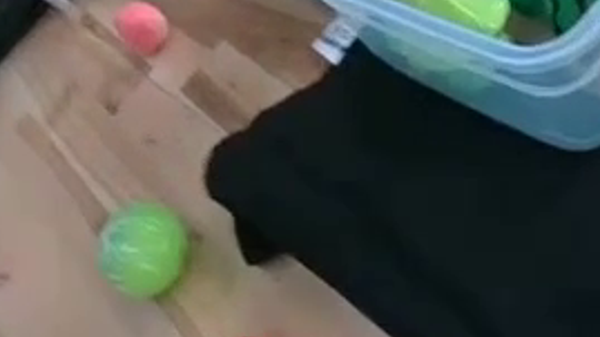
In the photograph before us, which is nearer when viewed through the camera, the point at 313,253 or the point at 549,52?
the point at 549,52

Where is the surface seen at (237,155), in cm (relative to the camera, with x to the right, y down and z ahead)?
(-3.1, -0.6, 39.5)

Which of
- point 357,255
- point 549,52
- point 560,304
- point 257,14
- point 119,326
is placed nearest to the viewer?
point 549,52

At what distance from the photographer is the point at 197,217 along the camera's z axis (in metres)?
0.440

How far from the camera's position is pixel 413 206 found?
33.1 cm

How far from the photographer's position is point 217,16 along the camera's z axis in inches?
20.80

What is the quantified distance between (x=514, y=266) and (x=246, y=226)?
153mm

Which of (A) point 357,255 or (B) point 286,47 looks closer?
(A) point 357,255

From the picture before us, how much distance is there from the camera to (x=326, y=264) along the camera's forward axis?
34.1 cm

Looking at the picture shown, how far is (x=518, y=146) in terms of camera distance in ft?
1.047

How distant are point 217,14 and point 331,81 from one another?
0.501 ft

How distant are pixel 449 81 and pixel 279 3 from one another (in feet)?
0.646

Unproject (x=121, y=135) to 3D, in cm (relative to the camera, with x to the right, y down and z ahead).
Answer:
(-11.7, -2.1, 52.6)

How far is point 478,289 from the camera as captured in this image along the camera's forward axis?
0.957 ft

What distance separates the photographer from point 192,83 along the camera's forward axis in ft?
1.663

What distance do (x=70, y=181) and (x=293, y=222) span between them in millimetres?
230

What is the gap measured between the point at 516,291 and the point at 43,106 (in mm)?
437

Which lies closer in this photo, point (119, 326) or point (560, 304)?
point (560, 304)

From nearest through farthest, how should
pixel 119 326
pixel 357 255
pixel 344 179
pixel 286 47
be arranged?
pixel 357 255
pixel 344 179
pixel 119 326
pixel 286 47

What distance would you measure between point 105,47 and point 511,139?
0.366m

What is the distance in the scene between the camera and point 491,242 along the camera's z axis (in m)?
0.301

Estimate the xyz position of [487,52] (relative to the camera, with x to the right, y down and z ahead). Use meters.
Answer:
(0.065, -0.041, 0.251)

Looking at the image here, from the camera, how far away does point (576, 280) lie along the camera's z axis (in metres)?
0.271
